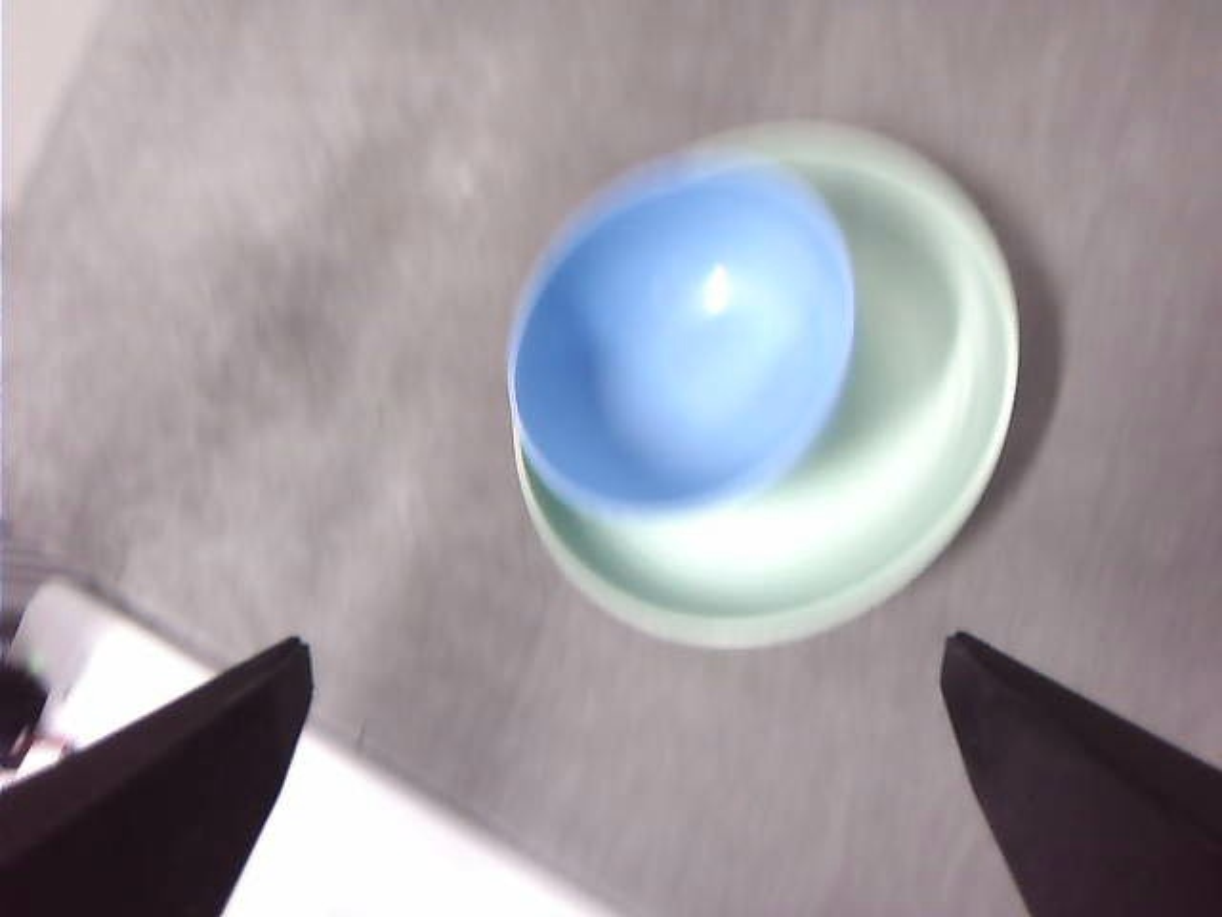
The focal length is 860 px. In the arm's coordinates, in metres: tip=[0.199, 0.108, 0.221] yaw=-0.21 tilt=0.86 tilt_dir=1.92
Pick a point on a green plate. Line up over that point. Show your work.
Green plate: at (770, 568)
Going straight down, the gripper lands at: (942, 714)
Error right in the picture ≈ -0.056 m
Error up in the picture ≈ 0.052 m
Picture right, in the arm's axes = (cos(yaw), sin(yaw)) = (cos(-0.21), sin(-0.21)) = (0.978, -0.208)
Picture up, in the arm's axes = (-sin(yaw), cos(yaw)) = (0.208, 0.978)
Move = error right · picture right + error up · picture up = -0.056 · (0.978, -0.208) + 0.052 · (0.208, 0.978) = (-0.044, 0.063) m
Target = tip + move = (0.199, 0.108) + (-0.044, 0.063) = (0.155, 0.171) m
Distance to move = √((-0.044)² + 0.063²) = 0.077 m
Already lined up (within 0.02 m)? 0.077 ≥ 0.02, so no
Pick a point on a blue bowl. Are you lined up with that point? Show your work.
Blue bowl: at (680, 344)
Going straight down, the gripper lands at: (942, 714)
Error right in the picture ≈ -0.090 m
Error up in the picture ≈ 0.152 m
Picture right, in the arm's axes = (cos(yaw), sin(yaw)) = (cos(-0.21), sin(-0.21)) = (0.978, -0.208)
Picture up, in the arm's axes = (-sin(yaw), cos(yaw)) = (0.208, 0.978)
Move = error right · picture right + error up · picture up = -0.090 · (0.978, -0.208) + 0.152 · (0.208, 0.978) = (-0.056, 0.167) m
Target = tip + move = (0.199, 0.108) + (-0.056, 0.167) = (0.143, 0.275) m
Distance to move = √((-0.056)² + 0.167²) = 0.176 m
Lined up (within 0.02 m)? 0.176 ≥ 0.02, so no
